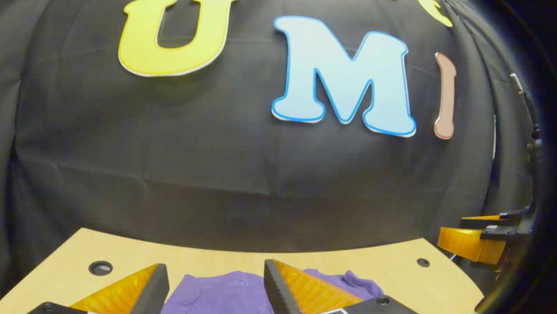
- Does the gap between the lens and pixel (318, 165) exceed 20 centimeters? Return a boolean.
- True
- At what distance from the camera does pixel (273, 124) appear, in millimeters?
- Pixel (273, 124) sits about 511 millimeters away.
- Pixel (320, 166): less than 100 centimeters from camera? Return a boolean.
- True
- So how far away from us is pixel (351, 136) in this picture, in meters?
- It's 0.53 meters away.
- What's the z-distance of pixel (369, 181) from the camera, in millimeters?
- It's about 561 millimeters away.
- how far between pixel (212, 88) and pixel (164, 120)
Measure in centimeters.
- Somewhere around 15 centimeters.
